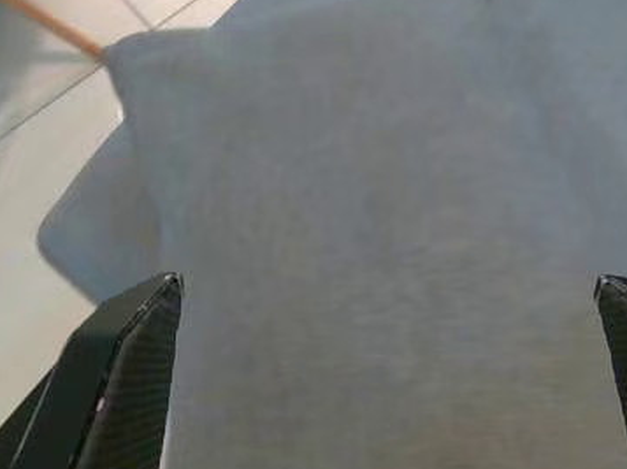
The depth of the grey pillow @ (x=385, y=318) is 0.32m.
In camera coordinates, the grey padded footstool @ (x=615, y=4) has a depth of 0.52m.
The real-world distance between the grey padded footstool @ (x=615, y=4) and the grey pillow @ (x=385, y=318) is approximately 0.34m.
The photo places the spot at pixel (x=172, y=125) at a depth of 0.41m.
By my estimate, the spot at pixel (x=266, y=130) is 0.39m from the camera.
